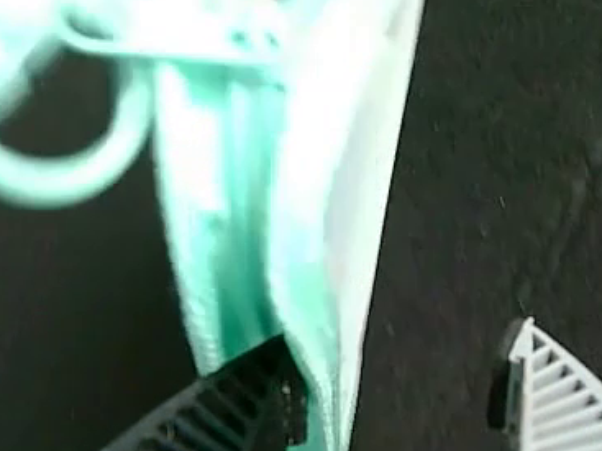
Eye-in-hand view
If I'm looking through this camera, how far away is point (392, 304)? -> 0.279 metres.
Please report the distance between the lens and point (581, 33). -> 0.290 metres.
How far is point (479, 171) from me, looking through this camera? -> 0.285 metres.
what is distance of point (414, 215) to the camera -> 0.288 metres.
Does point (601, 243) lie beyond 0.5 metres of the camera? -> No.
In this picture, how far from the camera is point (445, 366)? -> 0.265 metres.
